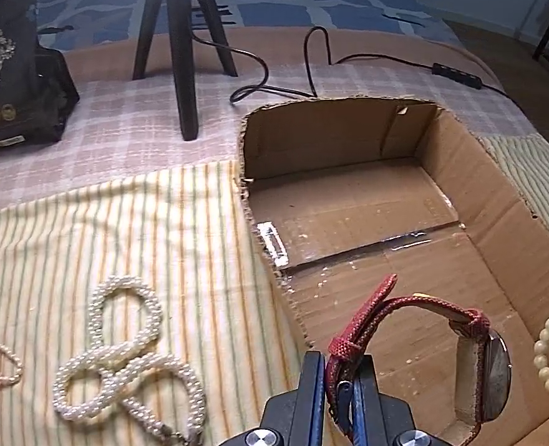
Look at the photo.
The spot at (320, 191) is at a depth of 284mm.
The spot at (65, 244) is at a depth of 248mm.
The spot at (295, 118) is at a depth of 258mm.
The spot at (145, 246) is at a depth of 251mm.
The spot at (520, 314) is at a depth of 230mm.
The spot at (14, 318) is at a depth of 211mm.
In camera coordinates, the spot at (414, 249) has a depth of 260mm.
